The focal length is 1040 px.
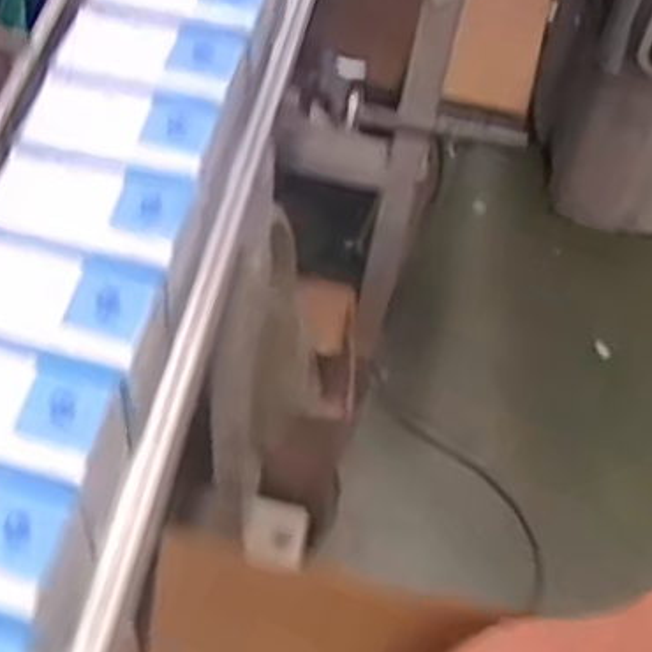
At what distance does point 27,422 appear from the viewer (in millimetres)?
519

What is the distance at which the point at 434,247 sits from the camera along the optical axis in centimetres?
173.1

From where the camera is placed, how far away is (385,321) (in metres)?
1.631

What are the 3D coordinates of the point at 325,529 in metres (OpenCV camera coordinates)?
(-0.006, 0.277, 1.447)

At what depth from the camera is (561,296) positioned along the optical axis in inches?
69.87

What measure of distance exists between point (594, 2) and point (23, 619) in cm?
133.4

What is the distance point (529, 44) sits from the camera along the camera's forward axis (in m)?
1.586

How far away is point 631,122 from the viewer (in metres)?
1.640

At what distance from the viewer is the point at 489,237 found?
5.826 feet

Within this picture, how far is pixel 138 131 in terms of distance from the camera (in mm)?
633

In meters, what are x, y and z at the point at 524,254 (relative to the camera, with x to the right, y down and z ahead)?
(0.321, -0.121, 1.783)

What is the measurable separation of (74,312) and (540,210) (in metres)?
1.385

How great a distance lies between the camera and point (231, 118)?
65.5cm

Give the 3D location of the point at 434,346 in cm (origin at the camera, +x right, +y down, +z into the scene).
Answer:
(16.3, 3.0, 166.8)

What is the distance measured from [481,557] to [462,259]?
1.606 ft
